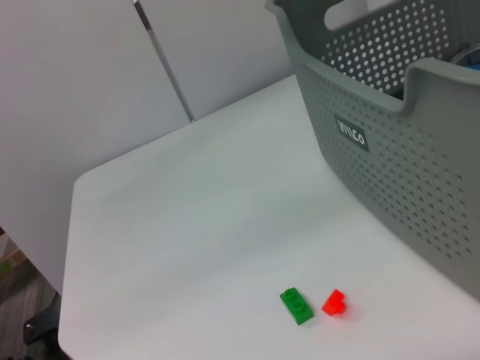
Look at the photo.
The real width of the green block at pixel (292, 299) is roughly 16 millimetres.
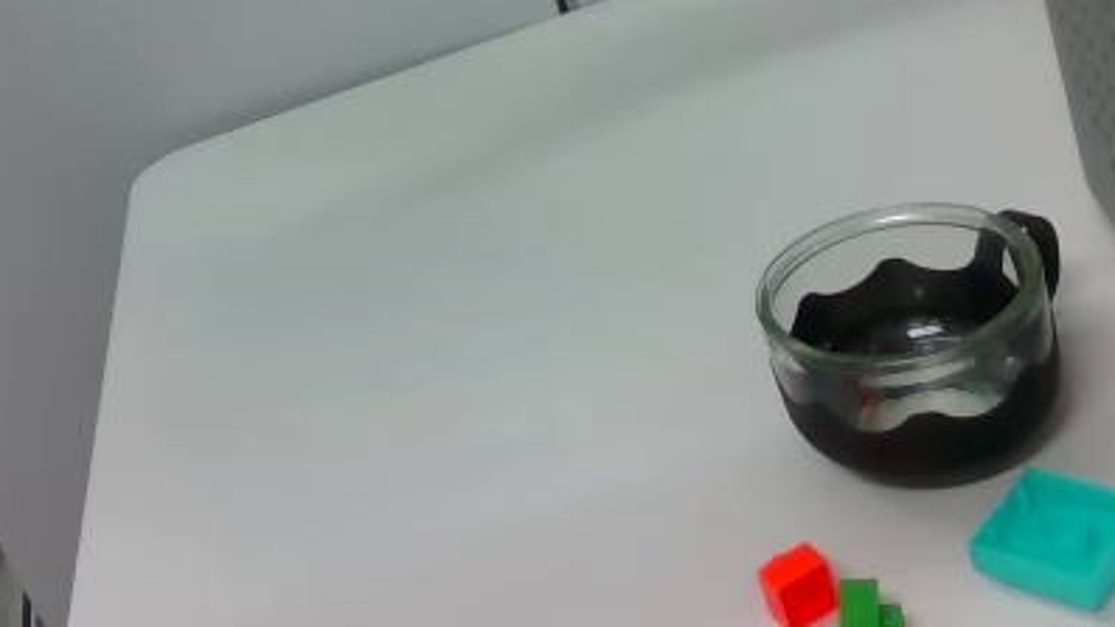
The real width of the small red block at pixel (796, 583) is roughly 18 millimetres.
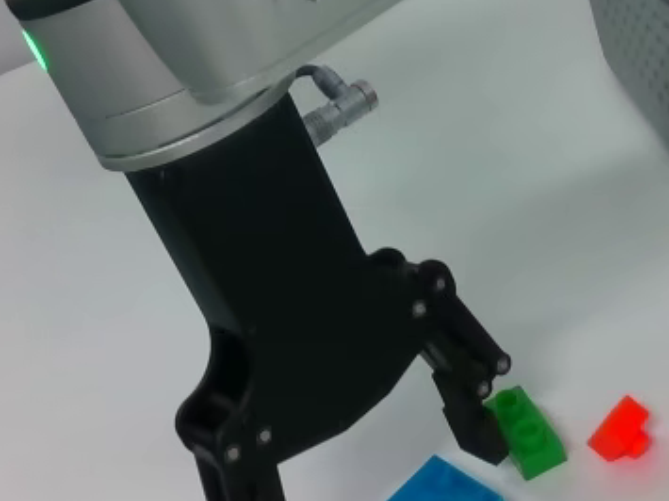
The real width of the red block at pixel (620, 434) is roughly 20 millimetres.
